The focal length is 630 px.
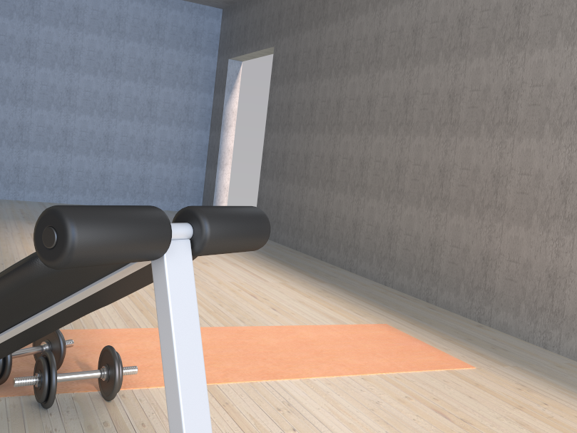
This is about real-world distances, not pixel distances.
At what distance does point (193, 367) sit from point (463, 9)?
12.2 ft

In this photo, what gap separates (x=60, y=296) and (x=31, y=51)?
7.29 metres

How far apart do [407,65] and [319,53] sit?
57.3 inches

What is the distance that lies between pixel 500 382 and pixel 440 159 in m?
1.86

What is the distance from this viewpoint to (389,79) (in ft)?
15.8

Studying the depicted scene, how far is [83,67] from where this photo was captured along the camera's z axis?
25.6 feet

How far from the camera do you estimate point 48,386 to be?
1.92m

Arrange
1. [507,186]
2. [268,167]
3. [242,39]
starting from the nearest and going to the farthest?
[507,186] → [268,167] → [242,39]

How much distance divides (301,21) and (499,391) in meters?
4.59

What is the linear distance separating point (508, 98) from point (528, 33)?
0.38 meters

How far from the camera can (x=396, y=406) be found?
2.31 meters

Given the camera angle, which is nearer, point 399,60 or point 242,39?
point 399,60

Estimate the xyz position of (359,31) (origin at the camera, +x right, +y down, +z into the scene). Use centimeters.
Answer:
(60, -155, 524)

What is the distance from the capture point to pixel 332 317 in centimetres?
355

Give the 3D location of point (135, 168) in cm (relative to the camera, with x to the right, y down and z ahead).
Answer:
(-198, -62, 823)

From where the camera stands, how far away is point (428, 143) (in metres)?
4.34

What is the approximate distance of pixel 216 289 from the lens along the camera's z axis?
3.92m

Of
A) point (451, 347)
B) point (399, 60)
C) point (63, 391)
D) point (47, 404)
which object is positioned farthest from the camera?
point (399, 60)

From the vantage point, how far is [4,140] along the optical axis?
24.7 feet

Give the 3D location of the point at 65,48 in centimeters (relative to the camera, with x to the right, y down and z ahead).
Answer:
(-271, -204, 768)

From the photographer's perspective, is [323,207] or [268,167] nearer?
[323,207]

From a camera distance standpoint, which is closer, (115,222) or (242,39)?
(115,222)

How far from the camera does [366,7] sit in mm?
5176
